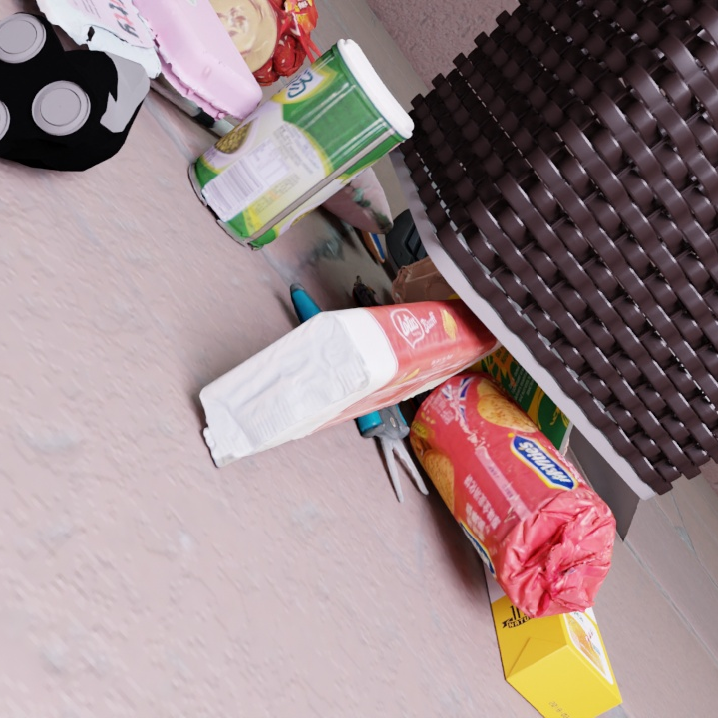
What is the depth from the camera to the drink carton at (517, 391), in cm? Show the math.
Edge pixels: (480, 360), (568, 443)
Physical span across the line of sight ≈ 8.3 cm
Span in pixels = √((568 - 480)² + (443 - 360)²) = 121 px
Focal length ≈ 920 px
Distance = focal length × physical span / span in pixels = 920 × 8.3 / 121 = 63.1 cm
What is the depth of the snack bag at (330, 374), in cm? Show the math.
Edge pixels: (202, 431), (487, 328)
Physical span across the line of sight ≈ 15.2 cm
Span in pixels = √((487 - 202)² + (431 - 328)²) = 303 px
Distance = focal length × physical span / span in pixels = 920 × 15.2 / 303 = 46.2 cm
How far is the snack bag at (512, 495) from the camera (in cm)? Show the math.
Edge pixels: (444, 381), (593, 605)
Physical span across the line of sight ≈ 15.7 cm
Span in pixels = √((593 - 444)² + (605 - 381)²) = 269 px
Distance = focal length × physical span / span in pixels = 920 × 15.7 / 269 = 53.7 cm
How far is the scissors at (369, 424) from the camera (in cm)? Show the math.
Edge pixels: (309, 295), (418, 488)
Physical span across the line of sight ≈ 13.5 cm
Span in pixels = √((418 - 309)² + (488 - 295)²) = 222 px
Distance = focal length × physical span / span in pixels = 920 × 13.5 / 222 = 55.9 cm
